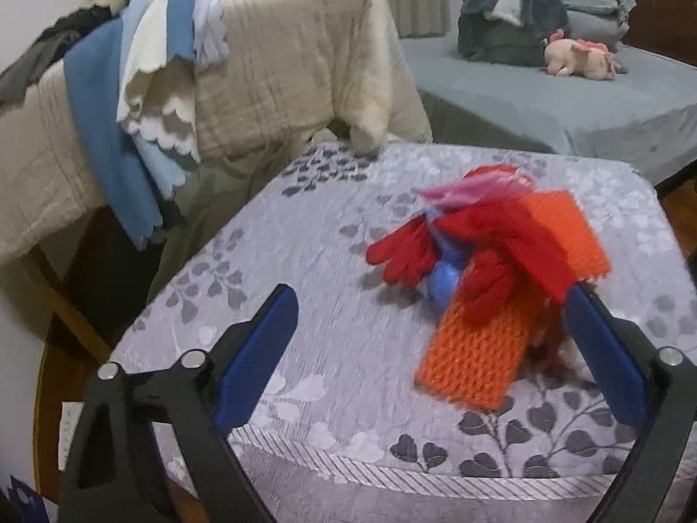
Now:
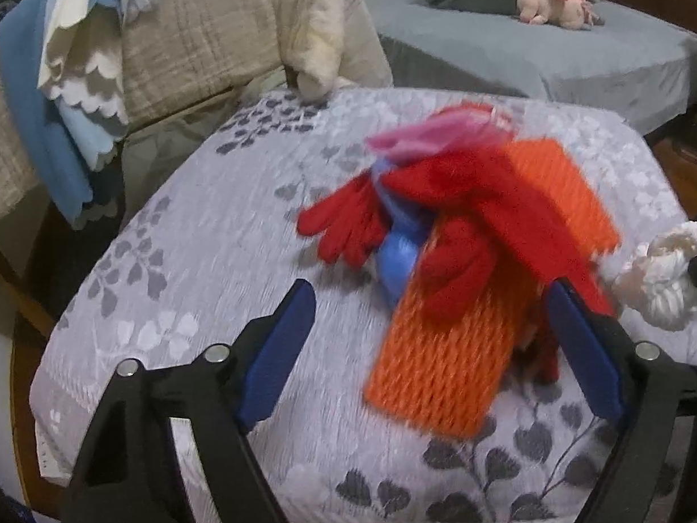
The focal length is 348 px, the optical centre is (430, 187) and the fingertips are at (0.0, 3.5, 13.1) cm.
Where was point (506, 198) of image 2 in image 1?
[524, 237]
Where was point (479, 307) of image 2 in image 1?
[503, 313]
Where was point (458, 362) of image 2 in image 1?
[486, 352]
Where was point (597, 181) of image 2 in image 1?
[604, 224]
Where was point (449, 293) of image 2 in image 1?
[482, 303]
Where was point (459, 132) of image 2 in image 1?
[489, 188]
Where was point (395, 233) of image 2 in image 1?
[443, 261]
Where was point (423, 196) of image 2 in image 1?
[463, 235]
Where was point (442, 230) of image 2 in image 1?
[478, 258]
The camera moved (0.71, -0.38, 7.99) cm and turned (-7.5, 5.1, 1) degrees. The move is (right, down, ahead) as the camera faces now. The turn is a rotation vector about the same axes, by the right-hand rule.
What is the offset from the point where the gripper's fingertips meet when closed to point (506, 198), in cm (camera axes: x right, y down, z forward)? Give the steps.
Same point in image 1: (524, 237)
Lens distortion: too large to triangulate
Depth ≈ 17.3 cm
Right of the camera = (x − centre x) × depth / focal length = (506 − 430) × 17.3 / 348 = 3.8 cm
Down from the camera = (y − centre y) × depth / focal length = (198 − 187) × 17.3 / 348 = 0.5 cm
From the fingertips = (right, down, depth) − fingertips = (3.8, 0.5, 17.3) − (0.0, 3.5, 13.1) = (3.8, -3.0, 4.2) cm
Would the fingertips close on that exact spot? no
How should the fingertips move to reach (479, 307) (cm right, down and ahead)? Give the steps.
Same point in image 1: (503, 313)
Lens distortion: too large to triangulate
Depth ≈ 17.4 cm
Right of the camera ≈ 2.6 cm
Down from the camera ≈ 6.3 cm
From the fingertips = (right, down, depth) − fingertips = (2.6, 6.3, 17.4) − (0.0, 3.5, 13.1) = (2.6, 2.8, 4.3) cm
Would the fingertips close on that exact spot? no
